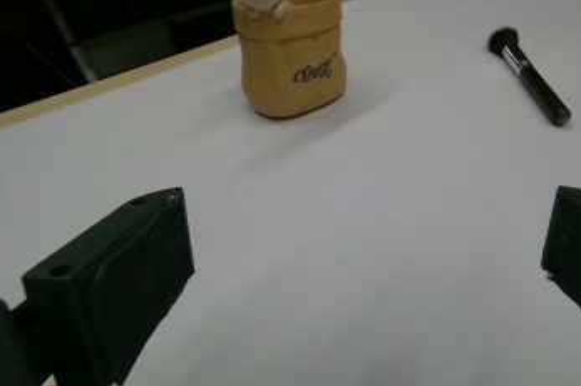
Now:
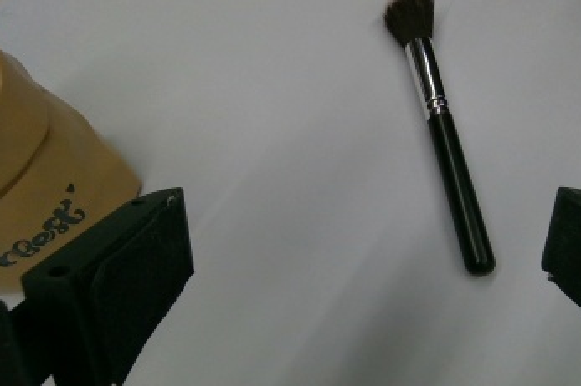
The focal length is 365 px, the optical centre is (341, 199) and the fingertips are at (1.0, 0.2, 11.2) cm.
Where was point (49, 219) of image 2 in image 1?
[321, 64]
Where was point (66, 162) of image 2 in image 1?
[336, 42]
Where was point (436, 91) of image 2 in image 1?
[522, 58]
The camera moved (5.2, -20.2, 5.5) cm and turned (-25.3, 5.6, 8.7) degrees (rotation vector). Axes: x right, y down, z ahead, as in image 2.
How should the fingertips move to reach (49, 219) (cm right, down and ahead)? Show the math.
Same point in image 1: (321, 64)
Lens distortion: small
Corrected for the turn = (321, 64) rotated by (25.3, -5.6, -8.7) degrees = (228, -167)
Parallax in y = -167 − 219 = -386 px
Pixels from centre = -167 − 199 = -366 px
Depth = (focal length × move down − pixels from centre × move ahead) ÷ parallax = (365 × (-20.2) − (-366) × 5.5) ÷ (-386) = (-7373 − (-2013)) ÷ (-386) = -5360 ÷ (-386) = 13.9 cm
Right of the camera ≈ -11.3 cm
Down from the camera ≈ 0.8 cm
From the fingertips = (right, down, depth) − fingertips = (-11.3, 0.8, 13.9) − (1.0, 0.2, 11.2) = (-12.3, 0.6, 2.7) cm
Is that point where the fingertips would close? no
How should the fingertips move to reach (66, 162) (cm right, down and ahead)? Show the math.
Same point in image 1: (336, 42)
Lens distortion: small
Corrected for the turn = (336, 42) rotated by (25.3, -5.6, -8.7) degrees = (242, -210)
Parallax in y = -210 − 162 = -372 px
Pixels from centre = -210 − 199 = -409 px
Depth = (focal length × move down − pixels from centre × move ahead) ÷ parallax = (365 × (-20.2) − (-409) × 5.5) ÷ (-372) = (-7373 − (-2249.5)) ÷ (-372) = -5123.5 ÷ (-372) = 13.8 cm
Right of the camera ≈ -10.6 cm
Down from the camera ≈ -1.4 cm
From the fingertips = (right, down, depth) − fingertips = (-10.6, -1.4, 13.8) − (1.0, 0.2, 11.2) = (-11.6, -1.6, 2.6) cm
Is that point where the fingertips would close? no
